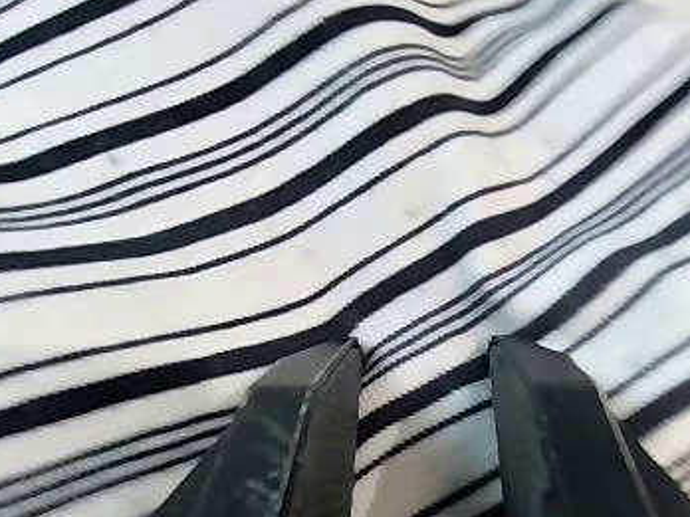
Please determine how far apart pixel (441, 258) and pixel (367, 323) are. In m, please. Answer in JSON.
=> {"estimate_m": 0.02}
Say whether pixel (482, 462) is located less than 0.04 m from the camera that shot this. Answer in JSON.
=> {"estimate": false}
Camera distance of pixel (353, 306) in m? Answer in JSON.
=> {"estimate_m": 0.11}
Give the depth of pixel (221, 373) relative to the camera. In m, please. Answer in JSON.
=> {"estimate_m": 0.10}
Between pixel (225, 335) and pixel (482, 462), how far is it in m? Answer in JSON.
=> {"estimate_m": 0.05}
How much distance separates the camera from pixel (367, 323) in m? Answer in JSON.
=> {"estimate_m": 0.10}
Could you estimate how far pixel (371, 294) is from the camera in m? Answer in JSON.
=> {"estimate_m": 0.11}
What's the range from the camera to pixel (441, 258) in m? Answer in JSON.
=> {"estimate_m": 0.11}
